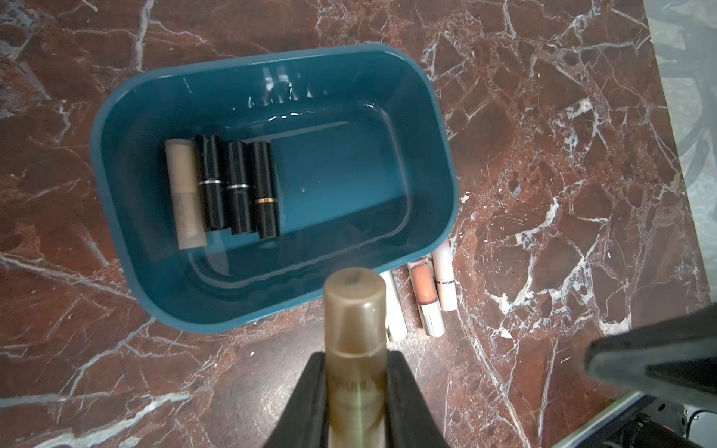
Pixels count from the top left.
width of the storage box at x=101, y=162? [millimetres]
170 millimetres
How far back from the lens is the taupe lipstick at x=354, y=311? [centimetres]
7.0 centimetres
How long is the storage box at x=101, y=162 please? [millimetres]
248 millimetres
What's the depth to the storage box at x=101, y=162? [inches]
6.1 inches
